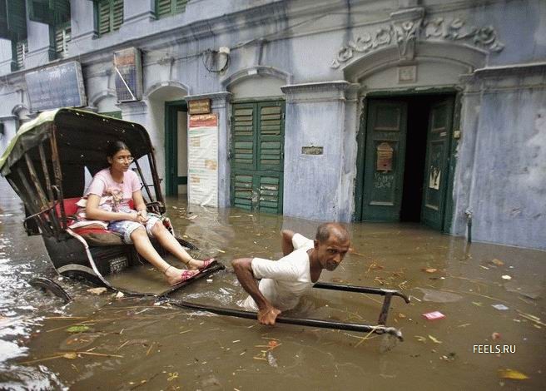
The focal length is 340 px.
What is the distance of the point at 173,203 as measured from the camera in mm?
9750

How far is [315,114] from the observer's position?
23.7ft

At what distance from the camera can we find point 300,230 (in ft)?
21.9

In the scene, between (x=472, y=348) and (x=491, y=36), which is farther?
(x=491, y=36)

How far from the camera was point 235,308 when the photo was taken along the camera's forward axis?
3.24 m

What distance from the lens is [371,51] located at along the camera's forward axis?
650 cm

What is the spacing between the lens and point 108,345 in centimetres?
255

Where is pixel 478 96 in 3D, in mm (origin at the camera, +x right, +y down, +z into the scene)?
(3520, -1686, 5824)

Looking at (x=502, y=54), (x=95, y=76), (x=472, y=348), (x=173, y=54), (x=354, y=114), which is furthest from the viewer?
(x=95, y=76)

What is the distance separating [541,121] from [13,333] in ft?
23.3

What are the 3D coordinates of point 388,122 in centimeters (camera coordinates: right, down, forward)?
(243, -154, 718)

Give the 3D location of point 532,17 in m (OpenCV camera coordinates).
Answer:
(3.98, -2.73, 5.23)

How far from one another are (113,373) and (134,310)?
93 cm

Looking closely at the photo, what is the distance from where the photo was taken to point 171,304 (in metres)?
3.21

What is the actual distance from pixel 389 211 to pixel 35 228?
20.8ft

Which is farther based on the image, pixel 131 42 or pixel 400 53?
pixel 131 42

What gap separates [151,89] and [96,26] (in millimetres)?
3838

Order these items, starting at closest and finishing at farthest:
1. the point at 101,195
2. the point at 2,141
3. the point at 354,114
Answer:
the point at 101,195 < the point at 354,114 < the point at 2,141

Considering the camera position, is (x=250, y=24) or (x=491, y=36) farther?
(x=250, y=24)

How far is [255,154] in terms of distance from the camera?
848 centimetres

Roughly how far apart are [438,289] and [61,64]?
13.7 metres

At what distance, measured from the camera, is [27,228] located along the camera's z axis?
3.95m

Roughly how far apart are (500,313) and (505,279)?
117cm
